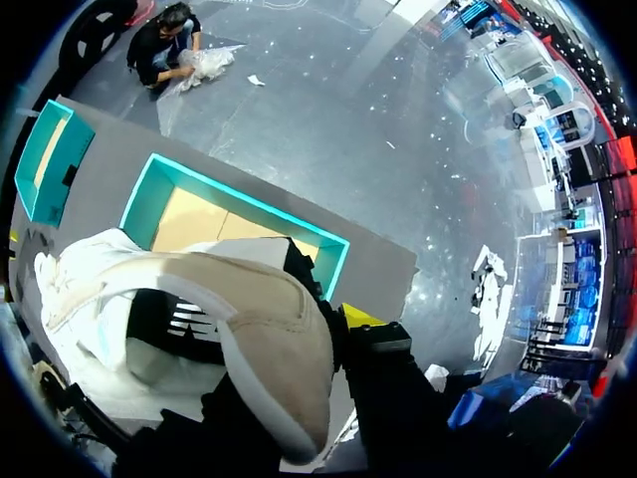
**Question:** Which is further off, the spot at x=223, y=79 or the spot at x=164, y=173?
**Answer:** For the spot at x=223, y=79 versus the spot at x=164, y=173, the deeper object is the spot at x=223, y=79.

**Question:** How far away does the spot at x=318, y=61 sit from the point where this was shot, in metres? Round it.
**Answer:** The estimated depth of the spot at x=318, y=61 from the camera is 1.46 m.

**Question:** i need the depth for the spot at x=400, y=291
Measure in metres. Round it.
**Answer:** The depth at the spot at x=400, y=291 is 0.54 m.

